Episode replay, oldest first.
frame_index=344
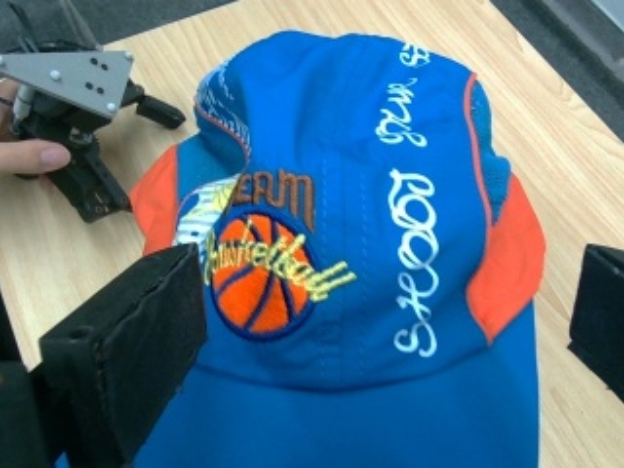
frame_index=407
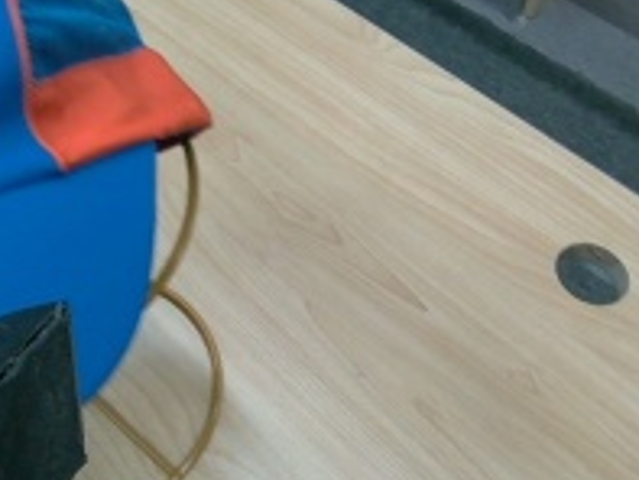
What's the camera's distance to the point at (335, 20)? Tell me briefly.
Looks like 60.3 cm.
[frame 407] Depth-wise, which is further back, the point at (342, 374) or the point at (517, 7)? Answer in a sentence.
I think the point at (517, 7).
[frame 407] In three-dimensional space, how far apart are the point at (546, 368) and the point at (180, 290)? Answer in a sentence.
I get 23.1 cm.
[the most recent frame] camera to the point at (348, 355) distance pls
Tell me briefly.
42.1 cm from the camera.
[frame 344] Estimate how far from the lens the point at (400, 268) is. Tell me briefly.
10.5 cm.
